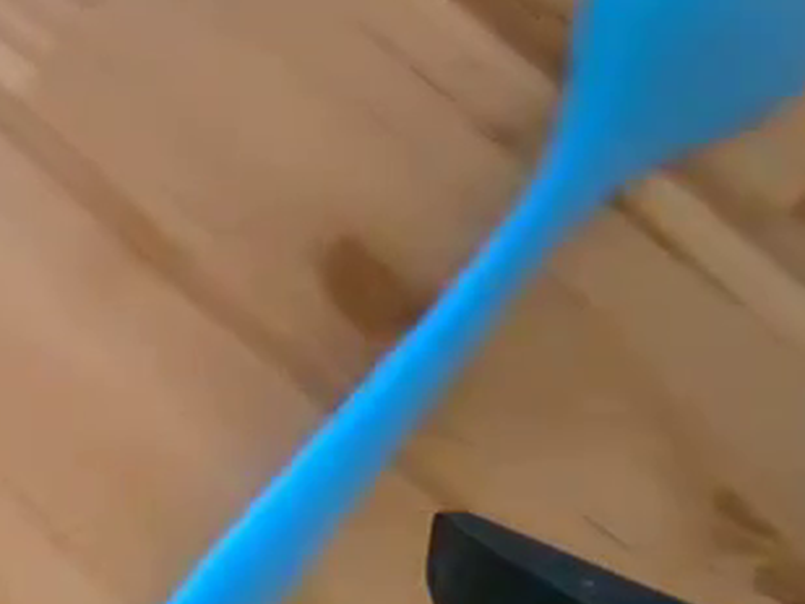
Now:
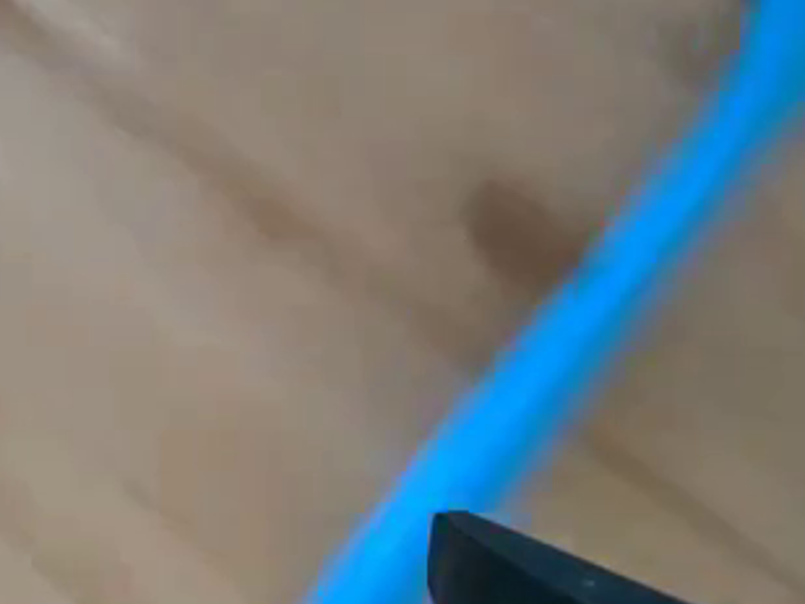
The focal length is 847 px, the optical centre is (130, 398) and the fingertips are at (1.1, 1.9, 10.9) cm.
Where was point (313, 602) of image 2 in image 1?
[166, 598]
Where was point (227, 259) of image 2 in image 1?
[106, 279]
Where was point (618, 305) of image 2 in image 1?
[448, 360]
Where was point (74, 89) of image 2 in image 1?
out of view
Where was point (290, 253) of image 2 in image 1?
[163, 279]
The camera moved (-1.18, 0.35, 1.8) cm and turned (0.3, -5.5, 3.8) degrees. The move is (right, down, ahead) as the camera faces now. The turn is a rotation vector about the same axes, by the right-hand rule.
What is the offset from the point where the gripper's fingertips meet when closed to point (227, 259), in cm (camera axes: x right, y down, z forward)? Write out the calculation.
Same point in image 1: (106, 279)
Lens distortion: small
With the camera's turn undone = (106, 279) rotated by (-0.3, 5.5, -3.8) degrees = (180, 283)
Disparity in x = 180 − 227 = -47 px
Pixels from centre = 180 − 130 = 50 px
Depth = (focal length × move right − pixels from centre × move ahead) / disparity = (847 × (-1.18) − 50 × 1.8) / (-47) = (-999.46 − 90) / (-47) = -1089.46 / (-47) = 23.2 cm
Right of the camera = (x − centre x) × depth / focal length = (227 − 130) × 23.2 / 847 = 2.7 cm
Down from the camera = (y − centre y) × depth / focal length = (259 − 398) × 23.2 / 847 = -3.8 cm
Offset = (right, down, depth) − fingertips = (2.7, -3.8, 23.2) − (1.1, 1.9, 10.9) = (1.6, -5.7, 12.3) cm
Between the fingers? no
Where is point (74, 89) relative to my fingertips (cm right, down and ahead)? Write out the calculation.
Same point in image 1: out of view, so can't triangulate
Estimated depth ≈ 22.9 cm
Right of the camera = (x − centre x) × depth / focal length = (74 − 130) × 22.9 / 847 = -1.5 cm
Down from the camera = (y − centre y) × depth / focal length = (89 − 398) × 22.9 / 847 = -8.4 cm
Offset = (right, down, depth) − fingertips = (-1.5, -8.4, 22.9) − (1.1, 1.9, 10.9) = (-2.6, -10.3, 12.0) cm
Between the fingers? no
